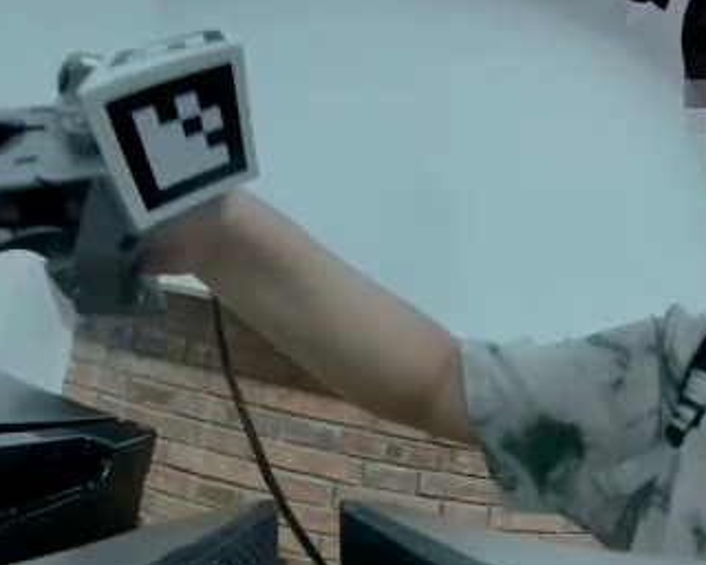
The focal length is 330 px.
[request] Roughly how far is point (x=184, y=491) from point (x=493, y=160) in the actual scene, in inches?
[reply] About 38.9 in
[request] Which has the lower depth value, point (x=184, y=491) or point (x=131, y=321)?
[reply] Point (x=184, y=491)
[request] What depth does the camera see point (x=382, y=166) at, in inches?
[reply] About 26.2 in
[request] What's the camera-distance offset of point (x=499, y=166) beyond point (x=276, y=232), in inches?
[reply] About 20.5 in
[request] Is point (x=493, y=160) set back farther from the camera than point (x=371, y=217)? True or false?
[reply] True
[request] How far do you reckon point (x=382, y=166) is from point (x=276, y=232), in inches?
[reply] About 20.3 in
